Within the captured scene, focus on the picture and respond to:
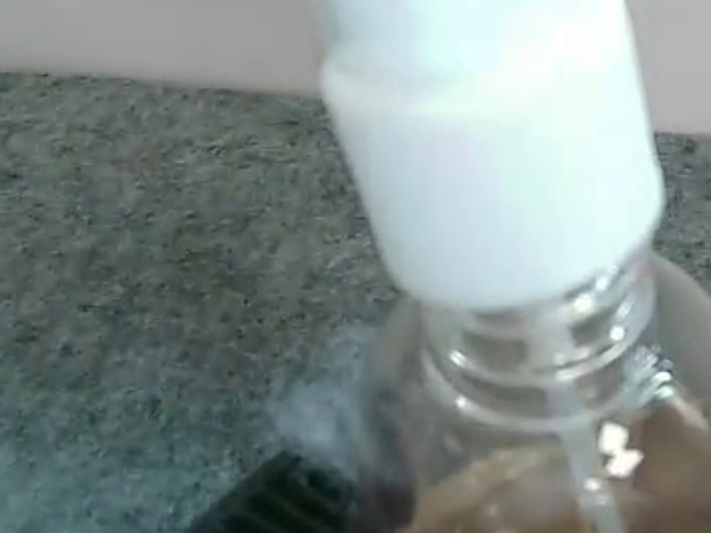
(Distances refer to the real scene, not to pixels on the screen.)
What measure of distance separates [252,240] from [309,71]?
0.056 meters

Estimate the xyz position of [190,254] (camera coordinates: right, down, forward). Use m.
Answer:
(-0.038, -0.003, 0.220)

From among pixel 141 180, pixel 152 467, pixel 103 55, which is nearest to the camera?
pixel 152 467

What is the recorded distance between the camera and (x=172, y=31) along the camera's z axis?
25.5cm

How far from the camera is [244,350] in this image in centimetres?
20.0

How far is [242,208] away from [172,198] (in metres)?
0.019

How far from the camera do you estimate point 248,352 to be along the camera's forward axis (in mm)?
199

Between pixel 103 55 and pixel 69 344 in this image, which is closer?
pixel 69 344

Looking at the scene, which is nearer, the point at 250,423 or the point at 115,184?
the point at 250,423

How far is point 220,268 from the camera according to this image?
21.6 cm

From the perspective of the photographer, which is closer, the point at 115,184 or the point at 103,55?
the point at 115,184

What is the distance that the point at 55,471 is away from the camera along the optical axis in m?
0.187

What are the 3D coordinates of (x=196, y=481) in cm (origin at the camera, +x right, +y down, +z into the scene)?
(-3.0, 4.2, 18.1)

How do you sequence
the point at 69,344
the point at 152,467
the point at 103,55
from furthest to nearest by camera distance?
the point at 103,55, the point at 69,344, the point at 152,467

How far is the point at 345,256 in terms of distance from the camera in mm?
214

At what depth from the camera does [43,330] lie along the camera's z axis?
21.1cm

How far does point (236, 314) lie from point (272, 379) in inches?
0.79

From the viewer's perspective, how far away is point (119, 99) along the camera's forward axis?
261mm

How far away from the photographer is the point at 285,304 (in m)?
0.206

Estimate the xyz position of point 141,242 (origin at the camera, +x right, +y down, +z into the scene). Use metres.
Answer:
(-0.050, -0.006, 0.225)

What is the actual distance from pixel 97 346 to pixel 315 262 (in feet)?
0.164

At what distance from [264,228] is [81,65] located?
9.1 cm

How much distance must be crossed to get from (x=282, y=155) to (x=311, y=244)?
0.033 metres
